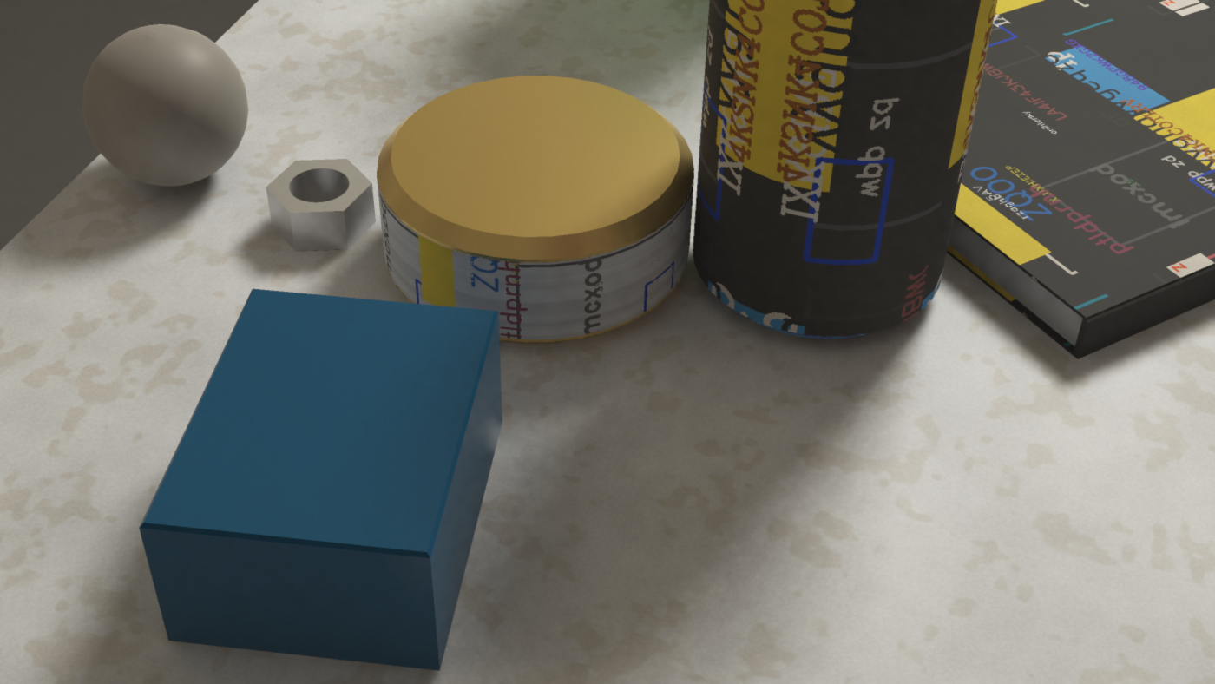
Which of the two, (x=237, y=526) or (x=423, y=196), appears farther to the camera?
(x=423, y=196)

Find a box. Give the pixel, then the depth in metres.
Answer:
[330,480], 0.318 metres

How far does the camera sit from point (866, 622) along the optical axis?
0.340m

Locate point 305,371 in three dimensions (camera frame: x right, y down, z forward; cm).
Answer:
(-6.7, 0.6, 34.4)

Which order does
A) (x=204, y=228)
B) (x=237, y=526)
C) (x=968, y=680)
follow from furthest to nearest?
(x=204, y=228), (x=968, y=680), (x=237, y=526)

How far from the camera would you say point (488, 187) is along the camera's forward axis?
402mm

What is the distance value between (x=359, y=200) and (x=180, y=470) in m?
0.135

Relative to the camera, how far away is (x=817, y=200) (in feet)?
1.236

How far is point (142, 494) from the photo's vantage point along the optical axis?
14.37 inches

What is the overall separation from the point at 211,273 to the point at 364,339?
3.77 inches

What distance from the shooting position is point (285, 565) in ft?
1.019

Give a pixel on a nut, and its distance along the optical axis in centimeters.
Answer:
(321, 205), 43.1 centimeters

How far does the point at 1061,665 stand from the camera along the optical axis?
1.089 ft

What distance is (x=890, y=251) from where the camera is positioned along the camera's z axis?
38.9 centimetres

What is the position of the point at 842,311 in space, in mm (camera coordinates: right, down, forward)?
(60, -8, 398)

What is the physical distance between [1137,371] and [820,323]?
0.275 ft

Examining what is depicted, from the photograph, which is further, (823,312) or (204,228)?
(204,228)

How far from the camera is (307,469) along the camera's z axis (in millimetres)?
321

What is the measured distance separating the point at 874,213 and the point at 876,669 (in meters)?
0.112
